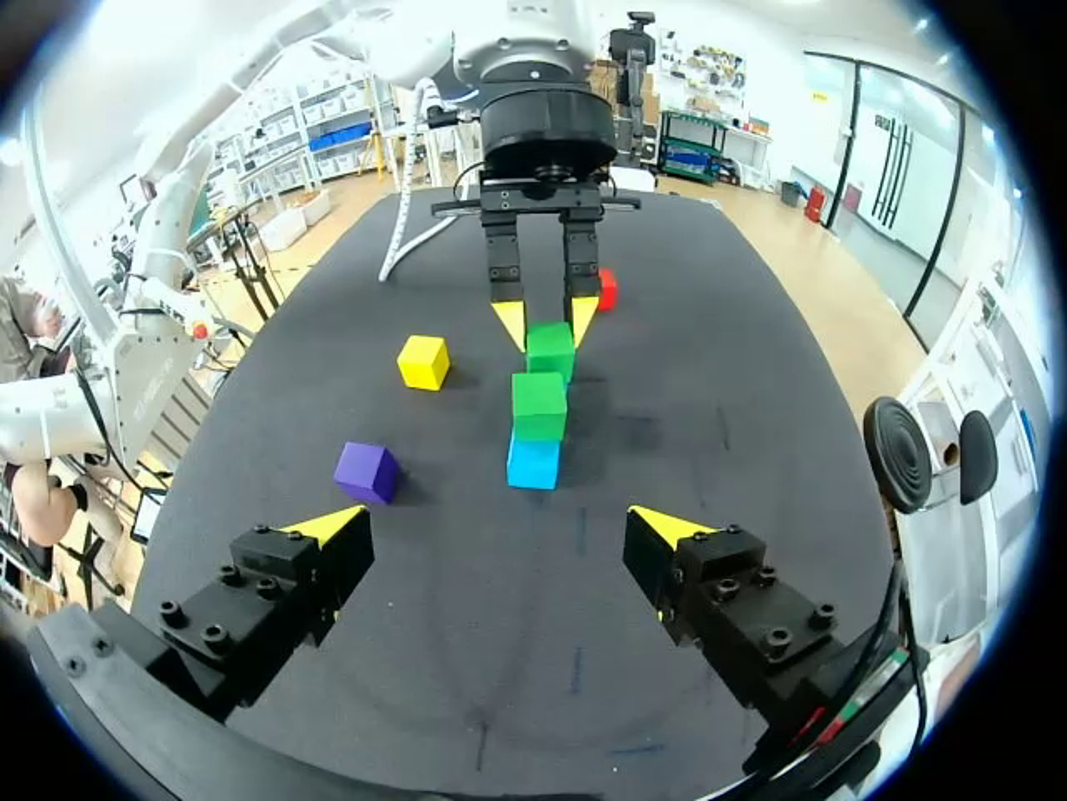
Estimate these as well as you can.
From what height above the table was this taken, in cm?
21.4 cm
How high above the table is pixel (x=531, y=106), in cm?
20.0 cm
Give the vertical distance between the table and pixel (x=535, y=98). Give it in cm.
20.4 cm
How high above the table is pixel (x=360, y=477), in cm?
3.0 cm
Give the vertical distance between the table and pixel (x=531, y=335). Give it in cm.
5.6 cm
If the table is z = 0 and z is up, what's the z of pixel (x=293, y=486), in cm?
0.0 cm
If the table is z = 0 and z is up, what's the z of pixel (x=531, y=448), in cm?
2.9 cm
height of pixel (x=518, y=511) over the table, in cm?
0.0 cm
